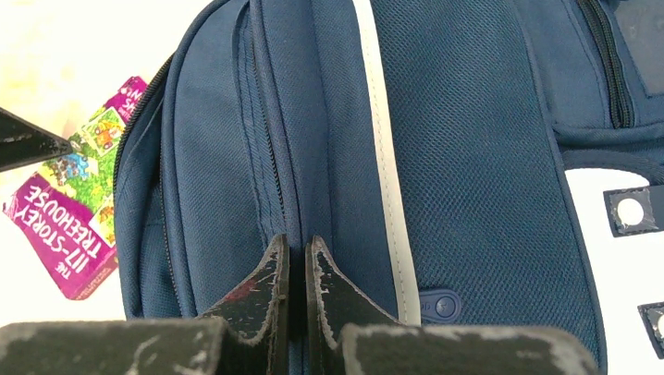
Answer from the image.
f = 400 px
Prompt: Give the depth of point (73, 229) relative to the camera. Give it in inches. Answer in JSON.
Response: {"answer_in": 14.7}

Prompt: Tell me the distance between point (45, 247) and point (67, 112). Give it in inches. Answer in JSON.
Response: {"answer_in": 6.8}

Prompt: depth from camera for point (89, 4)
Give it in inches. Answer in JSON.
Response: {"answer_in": 19.6}

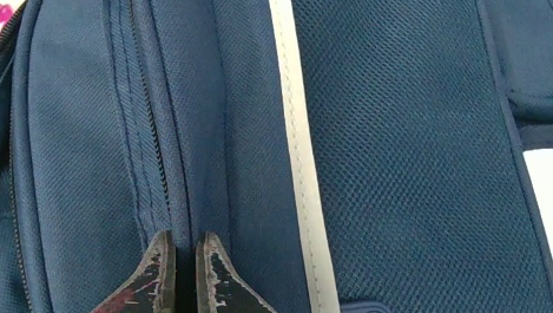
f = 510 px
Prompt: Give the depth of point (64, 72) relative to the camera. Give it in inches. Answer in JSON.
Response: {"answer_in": 7.2}

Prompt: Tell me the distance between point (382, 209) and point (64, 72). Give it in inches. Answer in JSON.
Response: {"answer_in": 5.4}

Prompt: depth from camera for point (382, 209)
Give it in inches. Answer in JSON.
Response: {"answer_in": 8.4}

